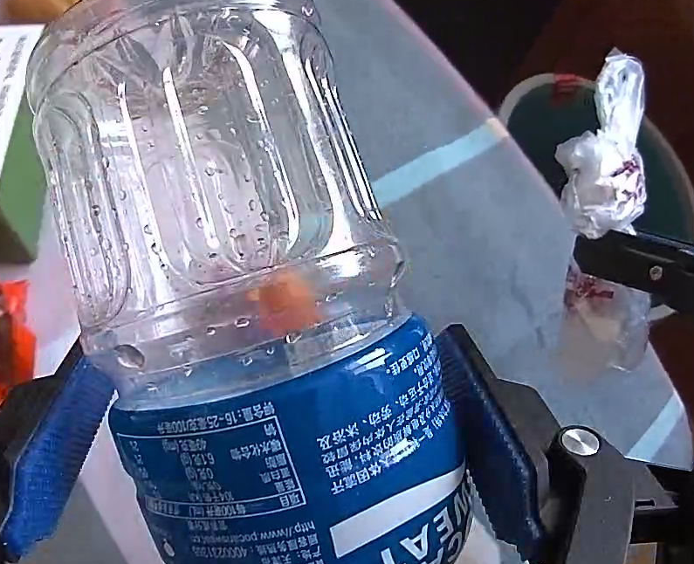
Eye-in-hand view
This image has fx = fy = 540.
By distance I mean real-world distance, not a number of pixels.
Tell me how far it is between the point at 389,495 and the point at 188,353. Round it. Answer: 4 cm
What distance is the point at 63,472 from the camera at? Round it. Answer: 8 cm
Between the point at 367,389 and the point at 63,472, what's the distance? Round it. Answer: 5 cm
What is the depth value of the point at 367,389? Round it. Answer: 8 cm
